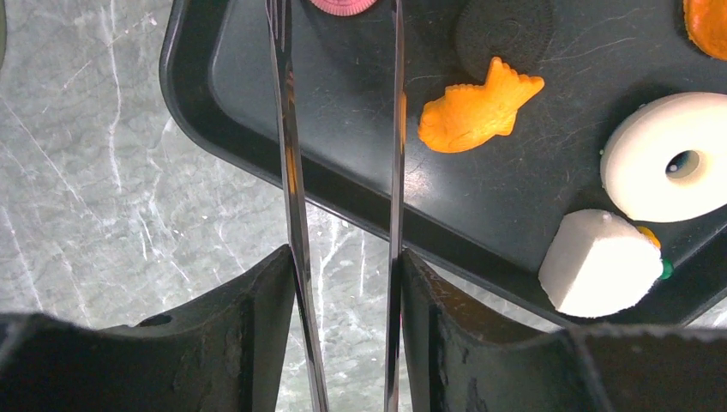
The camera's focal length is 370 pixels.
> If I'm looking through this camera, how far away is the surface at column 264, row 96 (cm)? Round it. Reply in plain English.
The distance from the camera to the surface at column 264, row 96 is 21 centimetres.
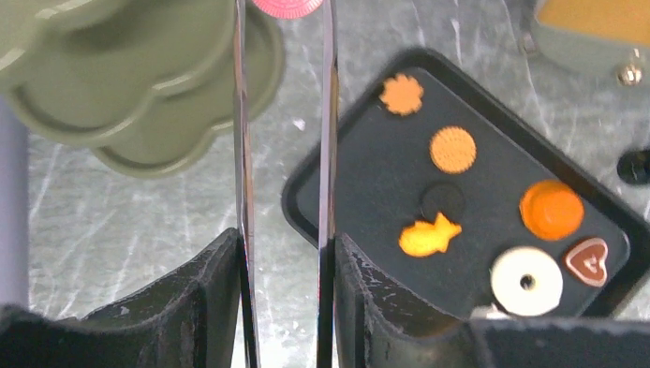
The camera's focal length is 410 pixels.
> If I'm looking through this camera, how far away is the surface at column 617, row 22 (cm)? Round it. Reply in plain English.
The distance from the camera to the surface at column 617, row 22 is 33 centimetres.
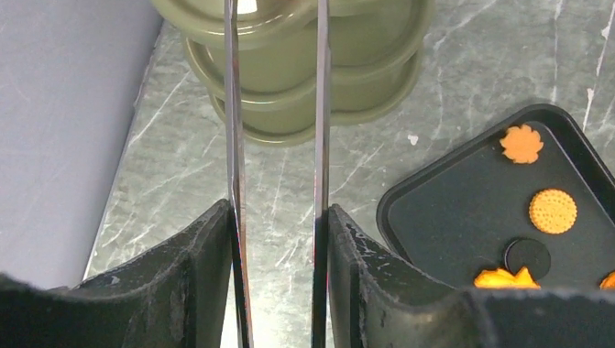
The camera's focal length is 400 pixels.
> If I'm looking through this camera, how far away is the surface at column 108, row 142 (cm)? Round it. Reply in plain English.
The distance from the camera to the surface at column 108, row 142 is 47 centimetres.
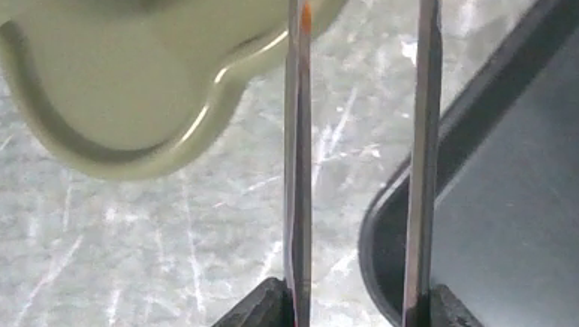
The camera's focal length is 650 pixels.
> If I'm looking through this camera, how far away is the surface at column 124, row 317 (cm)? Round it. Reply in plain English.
The distance from the camera to the surface at column 124, row 317 is 39 centimetres.
